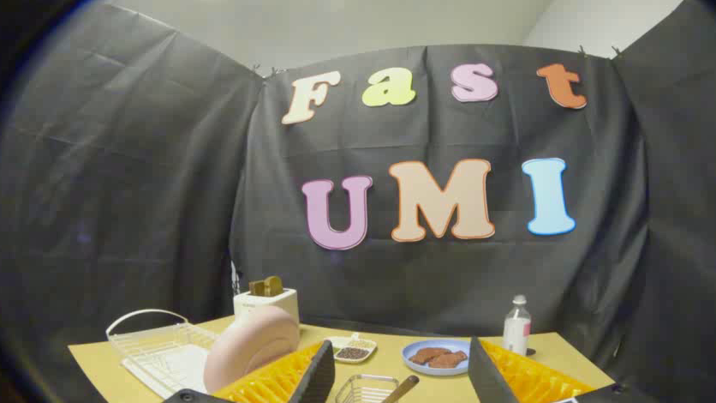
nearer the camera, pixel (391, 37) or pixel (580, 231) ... pixel (580, 231)
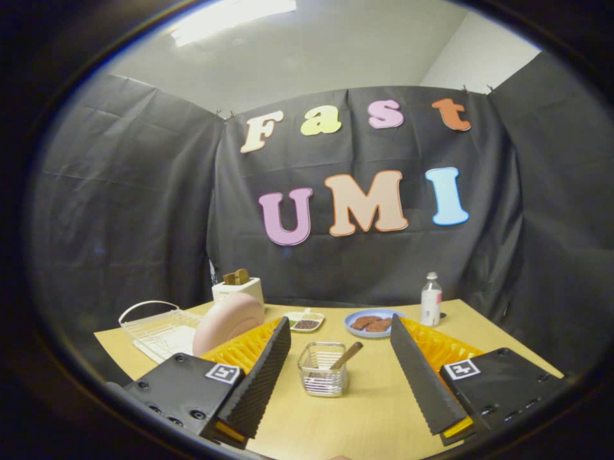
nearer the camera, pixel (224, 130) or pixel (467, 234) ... pixel (467, 234)
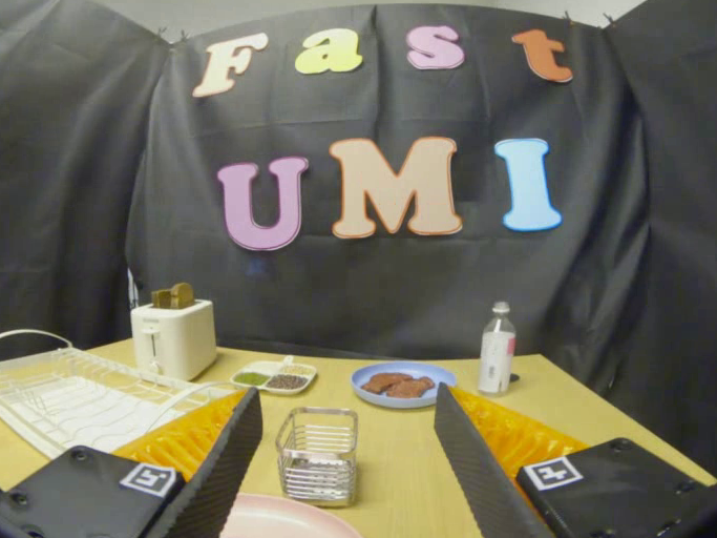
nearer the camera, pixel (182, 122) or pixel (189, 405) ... pixel (189, 405)
